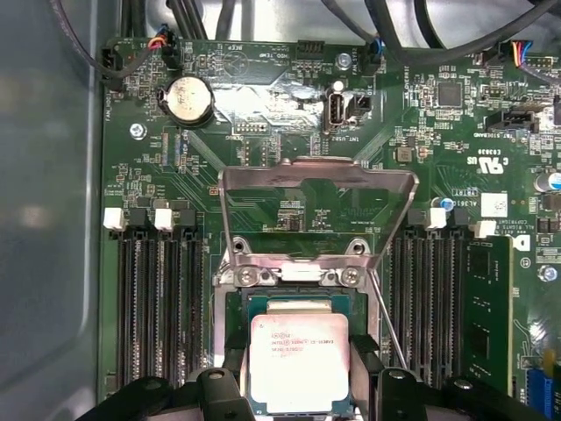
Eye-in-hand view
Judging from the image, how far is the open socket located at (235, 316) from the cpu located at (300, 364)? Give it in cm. Approx. 3.7 centimetres
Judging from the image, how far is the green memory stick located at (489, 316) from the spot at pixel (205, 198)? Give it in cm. Approx. 13.2 centimetres
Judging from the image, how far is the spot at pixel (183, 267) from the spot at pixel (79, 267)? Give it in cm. Approx. 4.3 centimetres
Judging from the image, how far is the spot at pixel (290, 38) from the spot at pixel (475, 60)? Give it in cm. Approx. 9.2 centimetres
